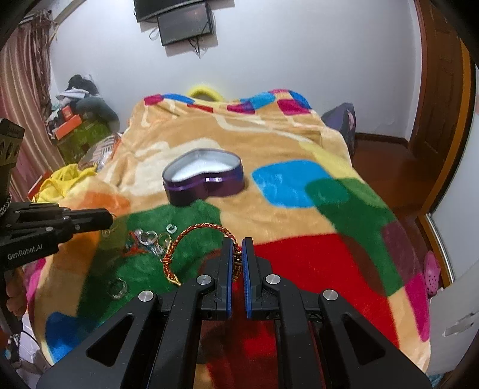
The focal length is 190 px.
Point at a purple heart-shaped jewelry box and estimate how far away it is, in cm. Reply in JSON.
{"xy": [202, 173], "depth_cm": 20.9}
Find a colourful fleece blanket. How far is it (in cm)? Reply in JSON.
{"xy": [325, 231], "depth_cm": 15.5}
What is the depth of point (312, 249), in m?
0.142
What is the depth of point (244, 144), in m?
0.330
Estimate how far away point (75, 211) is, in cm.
12.1
